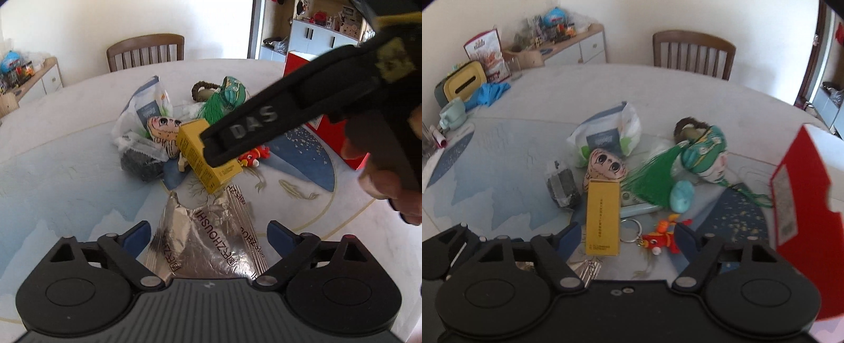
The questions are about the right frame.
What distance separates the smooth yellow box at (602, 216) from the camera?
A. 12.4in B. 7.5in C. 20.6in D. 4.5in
B. 7.5in
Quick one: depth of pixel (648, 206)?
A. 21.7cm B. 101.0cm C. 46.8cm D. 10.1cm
A. 21.7cm
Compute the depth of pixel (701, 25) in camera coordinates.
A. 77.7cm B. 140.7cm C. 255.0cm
A. 77.7cm
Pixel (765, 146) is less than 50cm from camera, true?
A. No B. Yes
B. Yes
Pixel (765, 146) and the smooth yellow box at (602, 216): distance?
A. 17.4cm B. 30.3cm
B. 30.3cm
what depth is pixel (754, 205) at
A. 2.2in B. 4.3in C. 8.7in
C. 8.7in
